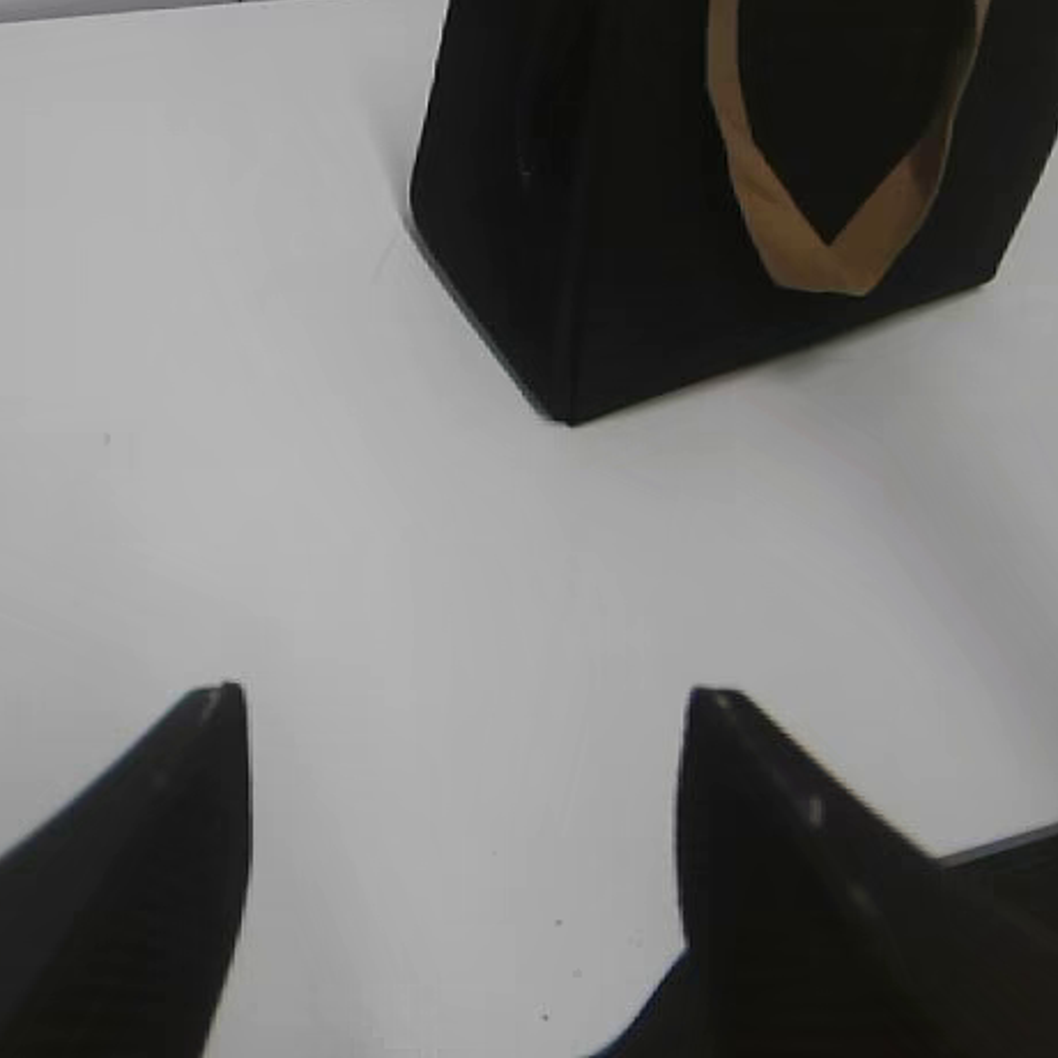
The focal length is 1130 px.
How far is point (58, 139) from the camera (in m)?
0.582
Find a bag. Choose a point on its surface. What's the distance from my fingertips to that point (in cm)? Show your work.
Where the fingertips would meet: at (467, 802), depth ≈ 12.0 cm
Bag: at (626, 210), depth ≈ 41.4 cm
Forward = object depth − fingertip depth = 41.4 − 12.0 = 29.4 cm
Right of the fingertips ≈ 6.5 cm
Down from the fingertips ≈ -12.9 cm
Total distance = √(forward² + right² + down²) = √(29.4² + 6.5² + (-12.9)²) = 32.8 cm
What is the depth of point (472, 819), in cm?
35.6
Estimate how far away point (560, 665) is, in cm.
39.4
